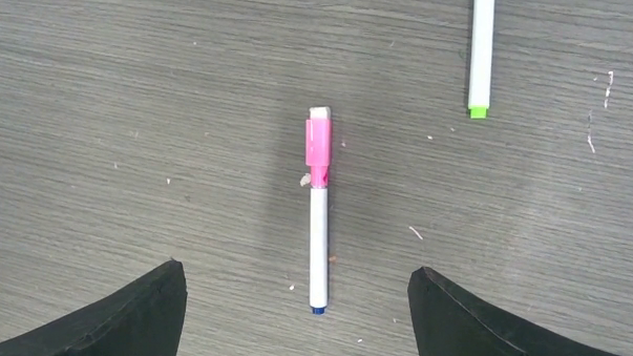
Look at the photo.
> Camera view: the pink-capped pen near column 318, row 126 left or right of the gripper?
right
> How much farther forward along the gripper's axis is the white pen near column 482, row 103 than the fingertips? (in centimetres) Just the number.
10.3
> left or right to line up w/ the white pen near column 482, row 103?
right
> Is the pink-capped pen near column 318, row 126 still farther away than 5 cm along the line the tool tip is pointing? Return a boolean.
true
